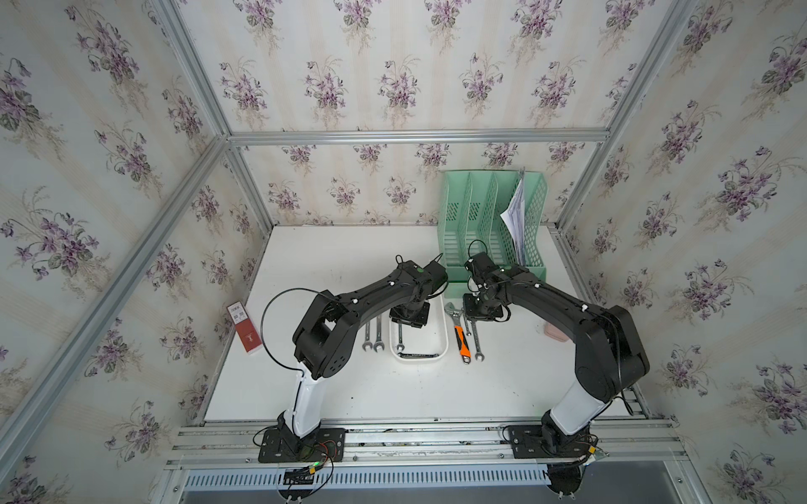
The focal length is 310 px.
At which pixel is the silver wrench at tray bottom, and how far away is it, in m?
(404, 355), 0.892 m
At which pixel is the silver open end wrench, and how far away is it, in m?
(479, 354), 0.893 m
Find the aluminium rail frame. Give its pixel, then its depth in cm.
(377, 452), 74.1 cm
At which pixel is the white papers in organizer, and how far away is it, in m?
(514, 214), 0.883 m
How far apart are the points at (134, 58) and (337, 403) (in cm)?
92.9
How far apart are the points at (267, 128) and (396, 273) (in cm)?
67.4
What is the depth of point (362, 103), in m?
0.920
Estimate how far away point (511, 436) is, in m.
0.755
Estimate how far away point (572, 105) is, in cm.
92.2
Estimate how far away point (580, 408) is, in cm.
56.8
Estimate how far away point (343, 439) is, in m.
0.749
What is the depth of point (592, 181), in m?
1.084
